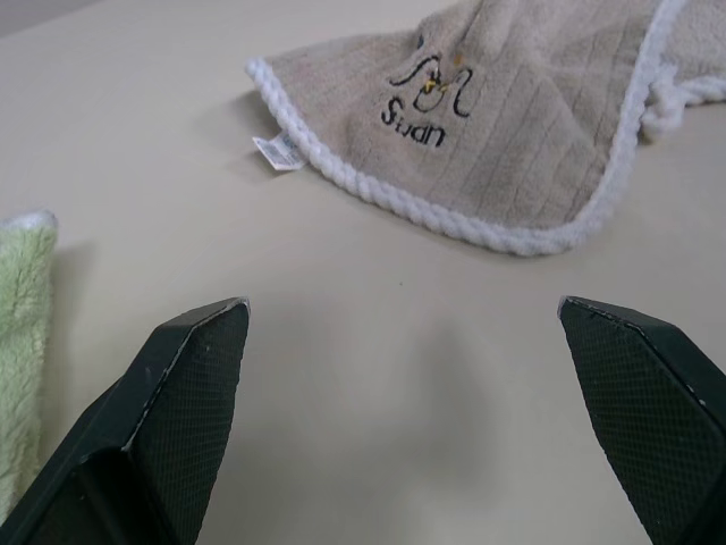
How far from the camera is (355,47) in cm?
24.8

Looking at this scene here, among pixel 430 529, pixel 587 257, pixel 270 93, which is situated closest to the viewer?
pixel 430 529

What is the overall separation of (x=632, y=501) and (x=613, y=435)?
0.43 inches

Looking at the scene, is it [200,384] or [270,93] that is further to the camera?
[270,93]

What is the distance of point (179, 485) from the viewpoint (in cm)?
6.5

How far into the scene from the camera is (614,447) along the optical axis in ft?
0.27

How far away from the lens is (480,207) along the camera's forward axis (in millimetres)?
185

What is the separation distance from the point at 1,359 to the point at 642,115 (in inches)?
10.60

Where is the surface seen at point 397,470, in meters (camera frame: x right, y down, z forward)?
(0.010, 0.057, 0.130)

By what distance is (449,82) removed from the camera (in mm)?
217

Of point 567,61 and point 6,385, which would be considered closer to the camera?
point 6,385

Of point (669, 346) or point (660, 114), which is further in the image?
point (660, 114)

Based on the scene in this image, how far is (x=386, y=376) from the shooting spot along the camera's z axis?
152 mm

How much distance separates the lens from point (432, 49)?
0.22 m

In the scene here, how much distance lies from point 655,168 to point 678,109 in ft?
0.12

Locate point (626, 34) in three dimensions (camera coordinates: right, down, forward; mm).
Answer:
(137, -125, 229)

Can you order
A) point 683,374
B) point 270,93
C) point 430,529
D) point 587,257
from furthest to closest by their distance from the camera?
point 270,93 → point 587,257 → point 430,529 → point 683,374

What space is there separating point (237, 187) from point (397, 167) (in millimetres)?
80

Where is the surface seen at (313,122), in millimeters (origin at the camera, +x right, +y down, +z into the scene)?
(-26, -81, 237)

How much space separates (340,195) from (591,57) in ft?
0.48

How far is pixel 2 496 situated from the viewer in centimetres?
12.0

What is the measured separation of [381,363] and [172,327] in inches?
3.62

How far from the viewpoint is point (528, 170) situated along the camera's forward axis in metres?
0.19
